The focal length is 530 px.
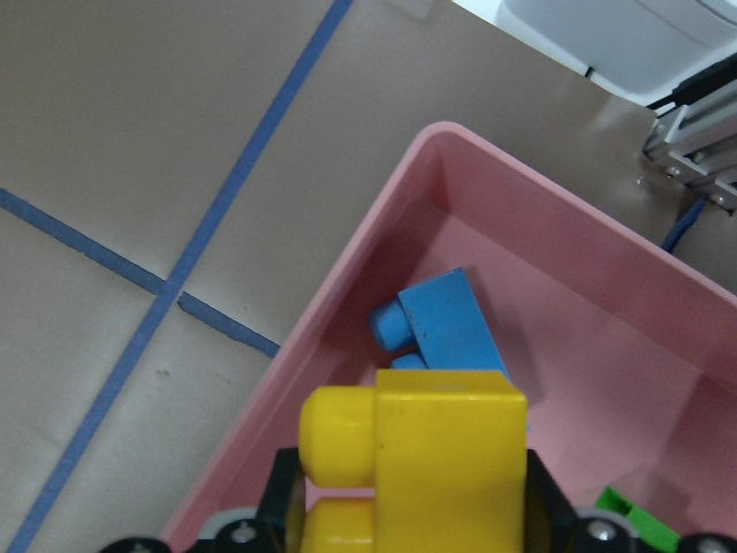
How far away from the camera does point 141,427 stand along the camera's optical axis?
312 millimetres

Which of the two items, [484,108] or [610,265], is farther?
[484,108]

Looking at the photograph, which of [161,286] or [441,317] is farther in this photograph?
[161,286]

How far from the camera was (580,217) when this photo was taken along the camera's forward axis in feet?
0.730

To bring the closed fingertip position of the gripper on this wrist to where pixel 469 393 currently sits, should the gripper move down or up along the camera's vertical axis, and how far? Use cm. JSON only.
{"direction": "up", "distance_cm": 2.8}

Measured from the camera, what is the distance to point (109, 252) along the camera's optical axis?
1.036ft

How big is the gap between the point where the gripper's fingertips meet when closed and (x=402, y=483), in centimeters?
2.4

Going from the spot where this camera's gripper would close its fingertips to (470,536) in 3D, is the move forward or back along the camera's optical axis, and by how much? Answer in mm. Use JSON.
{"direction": "back", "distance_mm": 24}

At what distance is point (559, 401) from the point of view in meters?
0.316

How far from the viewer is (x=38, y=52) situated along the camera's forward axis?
0.319m

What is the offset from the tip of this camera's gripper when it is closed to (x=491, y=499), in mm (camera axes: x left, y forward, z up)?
(-18, -24, 1)

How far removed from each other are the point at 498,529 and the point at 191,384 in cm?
22.5

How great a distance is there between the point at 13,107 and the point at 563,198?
31.7 centimetres

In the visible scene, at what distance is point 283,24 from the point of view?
32.4 centimetres

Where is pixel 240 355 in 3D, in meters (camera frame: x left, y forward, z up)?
(0.077, 0.315, -0.045)

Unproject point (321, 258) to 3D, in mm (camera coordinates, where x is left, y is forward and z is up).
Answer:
(30, 318, 12)

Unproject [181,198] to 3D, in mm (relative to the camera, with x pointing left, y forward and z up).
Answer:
(113, 318, 48)

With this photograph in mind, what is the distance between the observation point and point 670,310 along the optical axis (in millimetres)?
261

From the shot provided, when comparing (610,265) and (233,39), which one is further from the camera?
(233,39)

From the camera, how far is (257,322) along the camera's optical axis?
1.037ft

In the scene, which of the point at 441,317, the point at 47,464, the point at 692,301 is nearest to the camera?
the point at 692,301

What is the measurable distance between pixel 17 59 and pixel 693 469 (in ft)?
1.552

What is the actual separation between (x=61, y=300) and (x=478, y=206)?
24.6 centimetres

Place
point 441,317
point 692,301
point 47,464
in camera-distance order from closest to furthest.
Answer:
point 692,301
point 441,317
point 47,464

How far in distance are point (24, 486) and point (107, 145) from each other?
20.6cm

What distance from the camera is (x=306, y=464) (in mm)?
144

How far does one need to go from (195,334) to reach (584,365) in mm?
231
